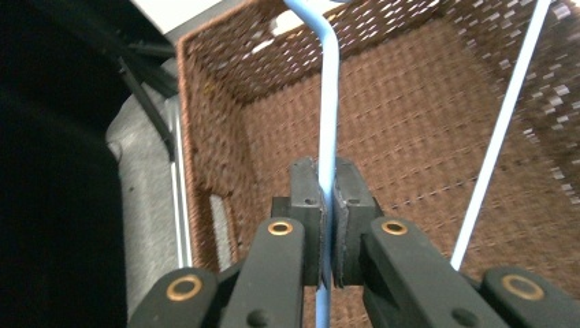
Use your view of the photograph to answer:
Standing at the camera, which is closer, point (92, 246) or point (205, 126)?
point (205, 126)

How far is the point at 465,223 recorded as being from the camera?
0.241m

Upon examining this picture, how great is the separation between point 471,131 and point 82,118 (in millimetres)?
1319

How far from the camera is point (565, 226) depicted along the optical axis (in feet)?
0.721

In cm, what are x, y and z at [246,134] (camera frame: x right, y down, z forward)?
(-5.1, -3.5, 35.1)

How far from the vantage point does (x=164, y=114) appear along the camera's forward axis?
1220 millimetres

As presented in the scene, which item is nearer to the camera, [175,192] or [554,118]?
[554,118]

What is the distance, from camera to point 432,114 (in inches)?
11.19

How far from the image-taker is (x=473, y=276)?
230 millimetres

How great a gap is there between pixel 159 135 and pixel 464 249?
115.8 cm

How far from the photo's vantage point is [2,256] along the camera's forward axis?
74.3cm

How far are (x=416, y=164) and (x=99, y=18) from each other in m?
1.147

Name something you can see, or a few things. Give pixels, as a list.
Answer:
- blue hanger (330,123)

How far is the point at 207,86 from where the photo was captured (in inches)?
11.51

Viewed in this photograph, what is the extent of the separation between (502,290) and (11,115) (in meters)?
1.232

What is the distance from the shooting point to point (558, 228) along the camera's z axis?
22.1cm

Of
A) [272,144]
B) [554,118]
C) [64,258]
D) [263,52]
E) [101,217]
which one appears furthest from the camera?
[101,217]

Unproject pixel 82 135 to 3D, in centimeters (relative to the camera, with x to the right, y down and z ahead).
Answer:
(-78.3, -10.6, 111.1)
